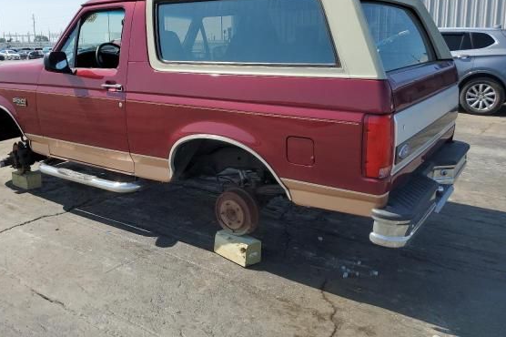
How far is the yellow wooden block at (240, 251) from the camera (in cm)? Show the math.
Edge pixels: (213, 244), (261, 255)
Actual span ≈ 38.3 cm
Apparent span = √((261 - 213)² + (255 - 244)²) = 49 px
Focal length ≈ 450 px
Depth = focal length · actual span / apparent span = 450 · 38.3 / 49 = 351.7 cm
